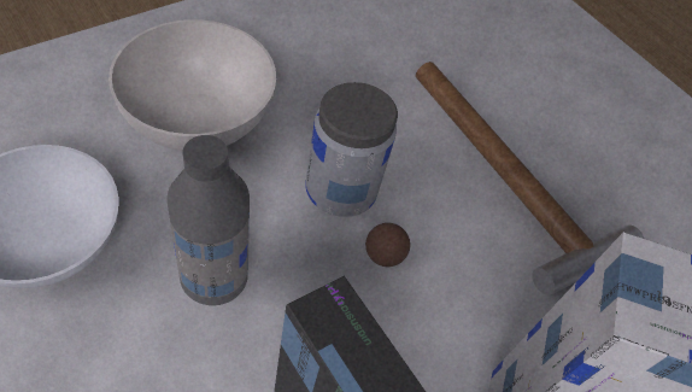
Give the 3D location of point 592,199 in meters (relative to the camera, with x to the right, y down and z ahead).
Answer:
(0.247, 0.004, 0.658)

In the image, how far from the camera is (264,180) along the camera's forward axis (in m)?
0.614

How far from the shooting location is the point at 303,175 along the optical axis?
62.5 centimetres

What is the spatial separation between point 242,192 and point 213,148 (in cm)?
4.6

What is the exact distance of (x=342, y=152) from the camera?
0.524 metres

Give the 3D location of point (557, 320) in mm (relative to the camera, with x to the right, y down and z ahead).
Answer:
(135, 80, 413)

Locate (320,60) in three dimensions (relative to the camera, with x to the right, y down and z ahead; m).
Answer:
(-0.031, -0.155, 0.727)

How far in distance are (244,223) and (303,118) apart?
23.8 cm

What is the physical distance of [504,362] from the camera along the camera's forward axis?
50.2 centimetres

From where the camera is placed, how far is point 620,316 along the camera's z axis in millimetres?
326

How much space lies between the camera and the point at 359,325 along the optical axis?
0.344 meters

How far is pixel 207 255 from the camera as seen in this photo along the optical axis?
459 mm

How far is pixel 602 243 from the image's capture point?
0.594 m

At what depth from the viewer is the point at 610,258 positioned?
1.190 feet
